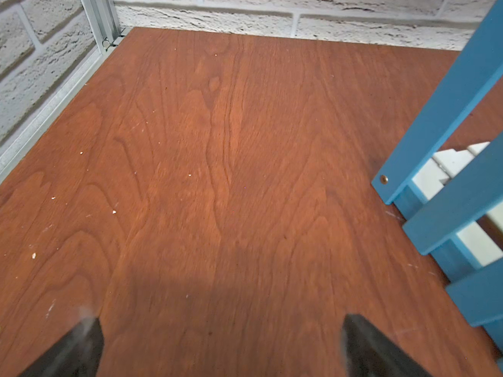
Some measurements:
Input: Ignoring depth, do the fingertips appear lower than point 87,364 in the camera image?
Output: no
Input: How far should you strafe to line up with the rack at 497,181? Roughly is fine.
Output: right: 0.13 m
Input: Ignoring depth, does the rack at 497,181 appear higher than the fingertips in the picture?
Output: yes
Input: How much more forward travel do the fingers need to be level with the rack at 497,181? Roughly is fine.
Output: approx. 0.05 m
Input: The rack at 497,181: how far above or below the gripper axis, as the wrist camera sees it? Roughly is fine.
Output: up: 0.03 m
